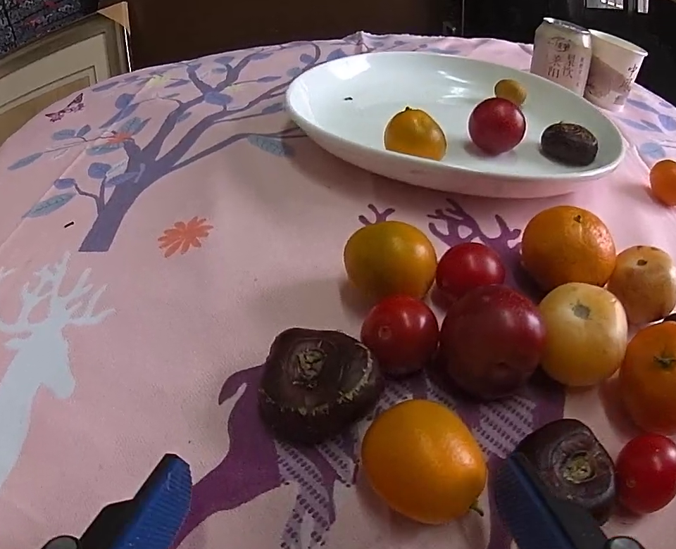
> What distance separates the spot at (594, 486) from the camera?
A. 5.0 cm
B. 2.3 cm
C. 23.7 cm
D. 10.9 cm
D
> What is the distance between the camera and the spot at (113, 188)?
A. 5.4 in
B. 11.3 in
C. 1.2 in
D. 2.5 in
B
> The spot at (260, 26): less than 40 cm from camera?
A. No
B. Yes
A
